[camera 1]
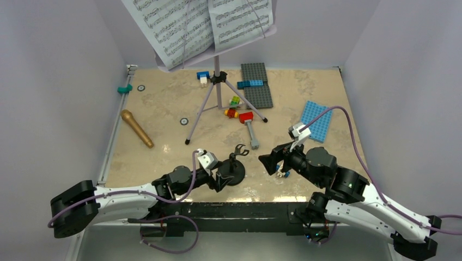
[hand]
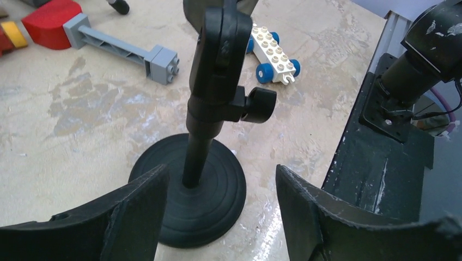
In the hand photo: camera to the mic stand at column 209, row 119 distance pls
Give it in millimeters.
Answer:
approx. 120 millimeters
